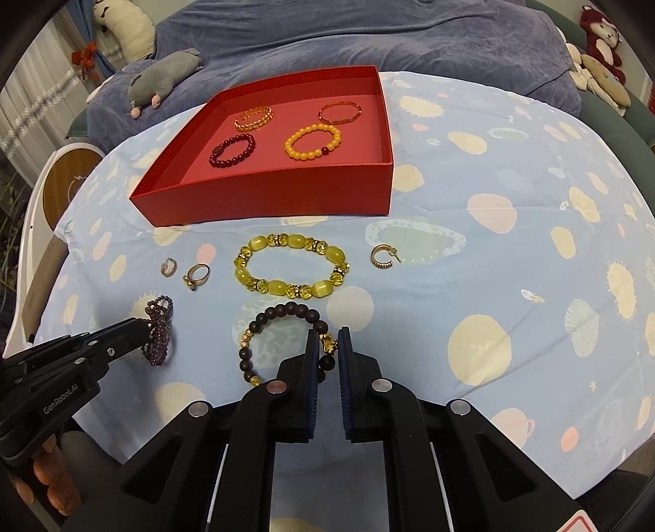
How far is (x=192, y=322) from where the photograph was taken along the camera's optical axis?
17.0cm

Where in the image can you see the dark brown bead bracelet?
[283,313]

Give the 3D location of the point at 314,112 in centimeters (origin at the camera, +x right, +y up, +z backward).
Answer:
(-1.9, 21.2, -28.2)

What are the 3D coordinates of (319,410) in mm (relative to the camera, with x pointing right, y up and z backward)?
(-5, -77, -131)

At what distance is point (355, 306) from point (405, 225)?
0.237ft

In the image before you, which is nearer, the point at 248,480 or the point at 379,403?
the point at 248,480

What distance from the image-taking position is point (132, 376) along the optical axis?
0.154 meters

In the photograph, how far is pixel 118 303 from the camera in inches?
7.53

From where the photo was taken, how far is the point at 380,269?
167mm

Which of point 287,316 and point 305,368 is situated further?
point 287,316

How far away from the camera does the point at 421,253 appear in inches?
6.60

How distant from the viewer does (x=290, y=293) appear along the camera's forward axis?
0.545 feet

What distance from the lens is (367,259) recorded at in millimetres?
172

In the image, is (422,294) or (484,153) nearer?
(422,294)

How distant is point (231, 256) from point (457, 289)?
16.7cm

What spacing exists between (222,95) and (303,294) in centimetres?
35.2

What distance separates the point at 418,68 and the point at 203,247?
33.46 inches

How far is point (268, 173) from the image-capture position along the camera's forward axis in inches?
6.15

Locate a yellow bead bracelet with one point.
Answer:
(291, 266)
